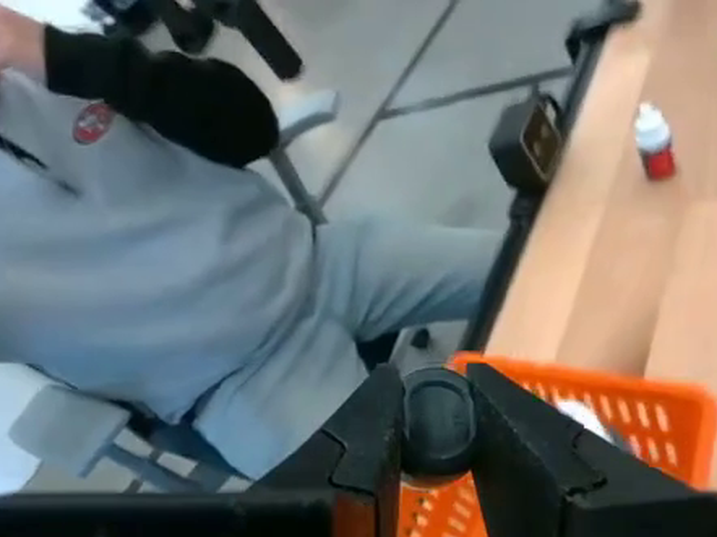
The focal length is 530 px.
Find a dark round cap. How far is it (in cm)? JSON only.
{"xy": [437, 419], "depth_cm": 9.3}
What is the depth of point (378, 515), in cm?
5.9
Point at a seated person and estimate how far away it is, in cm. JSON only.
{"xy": [133, 211], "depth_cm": 61.8}
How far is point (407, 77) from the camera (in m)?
2.753
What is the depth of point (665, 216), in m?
0.308
